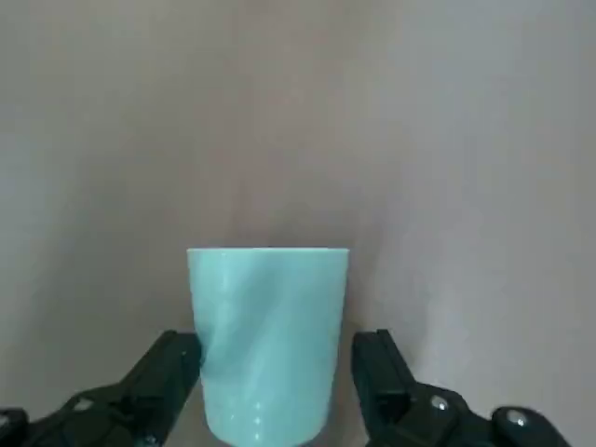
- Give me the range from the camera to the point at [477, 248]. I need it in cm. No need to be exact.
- Roughly 20 centimetres.
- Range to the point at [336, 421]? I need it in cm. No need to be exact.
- It's 19 centimetres away.
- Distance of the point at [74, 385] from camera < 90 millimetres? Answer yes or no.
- No.
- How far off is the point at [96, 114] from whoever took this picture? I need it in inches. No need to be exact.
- The point at [96, 114] sits about 10 inches away.
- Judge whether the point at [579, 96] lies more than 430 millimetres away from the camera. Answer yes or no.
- No.
